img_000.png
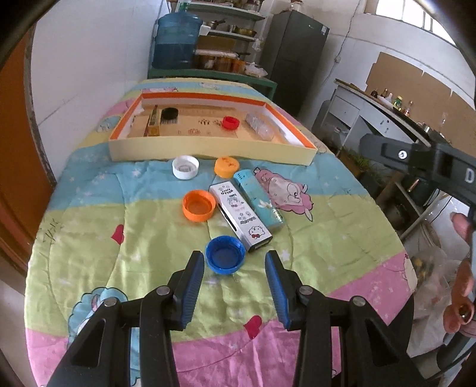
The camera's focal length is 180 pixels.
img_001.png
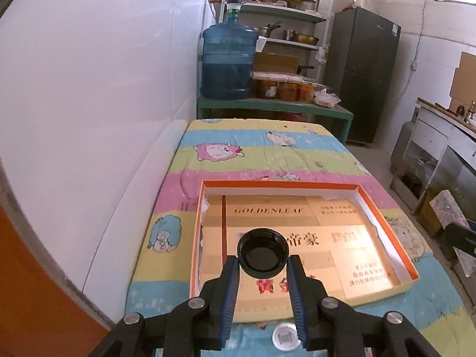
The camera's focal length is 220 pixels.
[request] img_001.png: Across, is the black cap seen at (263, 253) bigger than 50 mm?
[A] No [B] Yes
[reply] A
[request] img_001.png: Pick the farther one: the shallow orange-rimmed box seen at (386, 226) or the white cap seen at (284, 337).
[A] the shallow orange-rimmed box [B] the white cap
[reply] A
